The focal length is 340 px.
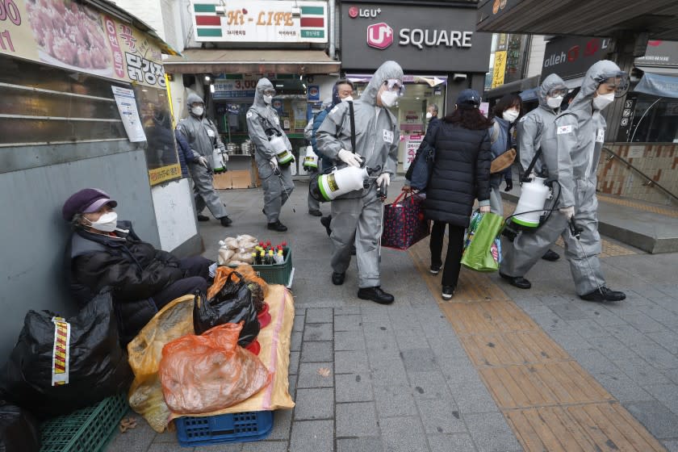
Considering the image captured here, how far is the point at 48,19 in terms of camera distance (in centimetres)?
213

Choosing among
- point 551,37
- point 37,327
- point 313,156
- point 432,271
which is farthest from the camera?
point 551,37

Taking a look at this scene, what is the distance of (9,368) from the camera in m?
1.58

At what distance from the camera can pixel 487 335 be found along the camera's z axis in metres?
2.69

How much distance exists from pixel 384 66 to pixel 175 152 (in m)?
2.56

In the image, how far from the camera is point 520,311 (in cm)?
304

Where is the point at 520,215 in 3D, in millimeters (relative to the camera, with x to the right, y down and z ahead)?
(1690, -102, 3168)

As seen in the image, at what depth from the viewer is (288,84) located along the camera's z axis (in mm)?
9781

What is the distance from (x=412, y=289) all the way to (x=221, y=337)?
2.13 m

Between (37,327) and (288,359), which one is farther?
(288,359)

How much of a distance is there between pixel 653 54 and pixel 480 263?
11.6 metres

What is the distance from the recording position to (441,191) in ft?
9.83

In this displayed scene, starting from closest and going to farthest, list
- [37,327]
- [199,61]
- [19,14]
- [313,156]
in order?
[37,327]
[19,14]
[313,156]
[199,61]

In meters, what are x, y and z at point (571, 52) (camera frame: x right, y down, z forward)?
(7.01, -5.24, 10.23)

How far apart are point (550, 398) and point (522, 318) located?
95 cm

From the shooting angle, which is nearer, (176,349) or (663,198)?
(176,349)

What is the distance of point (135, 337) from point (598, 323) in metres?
3.50

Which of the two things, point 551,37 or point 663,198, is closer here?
point 663,198

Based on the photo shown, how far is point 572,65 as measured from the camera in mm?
10156

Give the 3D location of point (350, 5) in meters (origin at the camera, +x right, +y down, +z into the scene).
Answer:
(0.32, -5.95, 9.16)

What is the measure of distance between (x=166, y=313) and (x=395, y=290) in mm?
2106

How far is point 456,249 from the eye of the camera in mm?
3090

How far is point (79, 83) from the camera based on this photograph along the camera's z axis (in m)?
2.47
